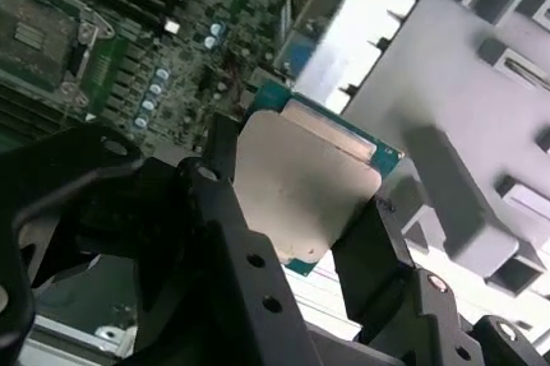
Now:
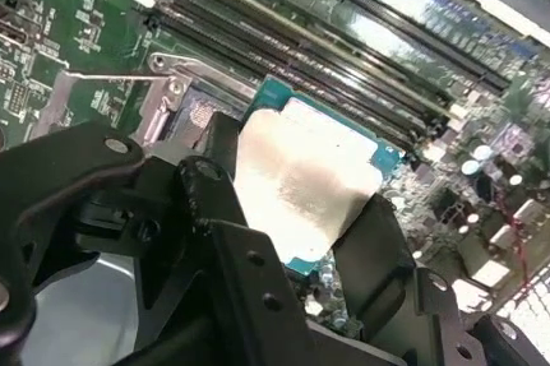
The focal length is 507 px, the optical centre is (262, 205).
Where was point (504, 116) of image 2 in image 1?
[232, 2]
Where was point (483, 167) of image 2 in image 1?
[226, 45]
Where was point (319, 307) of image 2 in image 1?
hidden
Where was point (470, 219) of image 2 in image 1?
[218, 87]
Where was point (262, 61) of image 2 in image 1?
out of view
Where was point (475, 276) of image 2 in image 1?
hidden
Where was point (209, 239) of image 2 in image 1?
on the gripper
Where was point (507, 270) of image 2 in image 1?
hidden
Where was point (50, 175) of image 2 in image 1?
on the gripper
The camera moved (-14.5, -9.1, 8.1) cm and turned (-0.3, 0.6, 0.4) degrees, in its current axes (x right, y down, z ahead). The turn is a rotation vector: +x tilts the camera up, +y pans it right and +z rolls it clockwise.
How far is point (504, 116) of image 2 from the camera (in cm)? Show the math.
Same point in image 1: (232, 2)
Lens distortion: small
Corrected for the turn = (232, 2) rotated by (0.3, -0.6, -0.4) degrees = (225, -1)
Shift in x = 225 - 504 = -279 px
Pixels from centre = 225 - 262 = -37 px
Depth = (focal length * move right - pixels from centre * move ahead) / shift = (507 * (-14.5) - (-37) * 8.1) / (-279) = (-7351.5 - (-299.7)) / (-279) = -7051.8 / (-279) = 25.3 cm
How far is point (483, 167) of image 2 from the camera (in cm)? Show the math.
Same point in image 1: (226, 45)
Lens distortion: small
Corrected for the turn = (226, 45) rotated by (0.3, -0.6, -0.4) degrees = (219, 42)
Shift in x = 219 - 483 = -264 px
Pixels from centre = 219 - 262 = -43 px
Depth = (focal length * move right - pixels from centre * move ahead) / shift = (507 * (-14.5) - (-43) * 8.1) / (-264) = (-7351.5 - (-348.3)) / (-264) = -7003.2 / (-264) = 26.5 cm
